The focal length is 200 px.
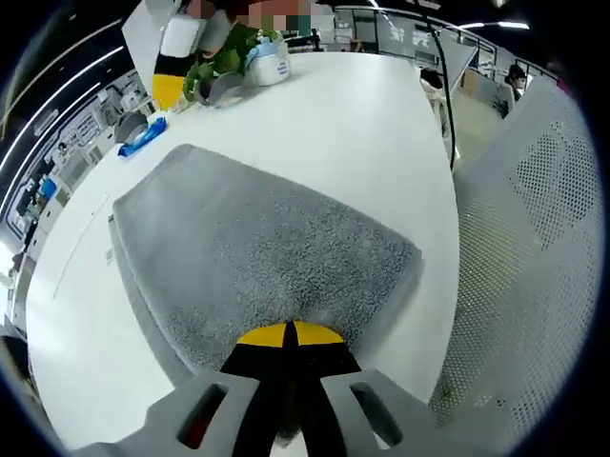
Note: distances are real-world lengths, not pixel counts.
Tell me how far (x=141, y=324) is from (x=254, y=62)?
60.9cm

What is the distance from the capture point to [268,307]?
0.12 meters

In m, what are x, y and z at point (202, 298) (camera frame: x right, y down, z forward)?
(-0.069, 0.048, 0.128)

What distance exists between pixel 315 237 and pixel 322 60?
1.03 meters

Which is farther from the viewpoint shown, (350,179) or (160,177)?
(160,177)

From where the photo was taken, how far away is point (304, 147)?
0.24 meters

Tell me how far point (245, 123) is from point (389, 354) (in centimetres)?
38.0

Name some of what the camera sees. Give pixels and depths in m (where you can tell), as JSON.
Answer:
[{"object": "blue plastic packet", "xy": [146, 138], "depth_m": 0.398}, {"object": "thick grey terry-cloth towel", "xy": [257, 252], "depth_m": 0.144}, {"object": "round white desk", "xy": [362, 124], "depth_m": 0.261}, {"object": "leafy green potted plant", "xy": [224, 57]}]

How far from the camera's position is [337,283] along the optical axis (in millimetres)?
122

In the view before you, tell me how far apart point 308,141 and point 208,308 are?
0.22m

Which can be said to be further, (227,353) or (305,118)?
(305,118)

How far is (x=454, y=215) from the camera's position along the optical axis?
0.15 m

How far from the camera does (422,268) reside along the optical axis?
0.435ft

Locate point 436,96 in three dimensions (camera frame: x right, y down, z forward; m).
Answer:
(0.594, -0.586, 0.572)

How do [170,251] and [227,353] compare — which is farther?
[170,251]

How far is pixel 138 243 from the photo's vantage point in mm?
169

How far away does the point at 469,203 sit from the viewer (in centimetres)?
14.5

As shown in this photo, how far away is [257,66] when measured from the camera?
407 mm
